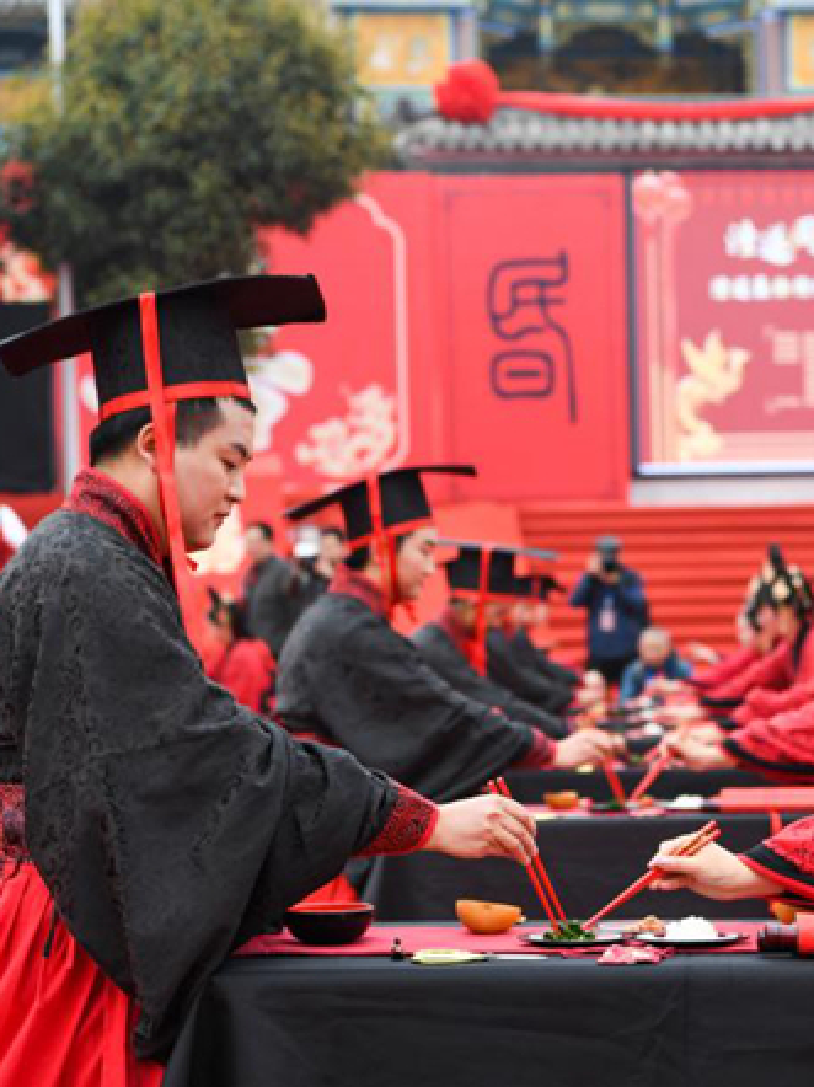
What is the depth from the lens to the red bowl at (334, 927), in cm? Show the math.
Opposite edges: (283, 924), (372, 921)
True size across the view ≈ 11.5 cm
Apparent size = √((372 − 283)² + (924 − 921)²) = 89 px
Focal length ≈ 2150 px
Distance = focal length × true size / apparent size = 2150 × 11.5 / 89 = 277.8 cm
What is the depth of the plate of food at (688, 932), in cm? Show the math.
Opposite edges: (634, 936), (743, 936)
True size across the view ≈ 14.2 cm
Apparent size = 743 − 634 = 109 px
Distance = focal length × true size / apparent size = 2150 × 14.2 / 109 = 280.1 cm
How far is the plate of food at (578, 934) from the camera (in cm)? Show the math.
Opposite edges: (523, 938), (622, 931)
True size across the view ≈ 13.0 cm
Apparent size = √((622 − 523)² + (938 − 931)²) = 99 px
Distance = focal length × true size / apparent size = 2150 × 13.0 / 99 = 282.3 cm
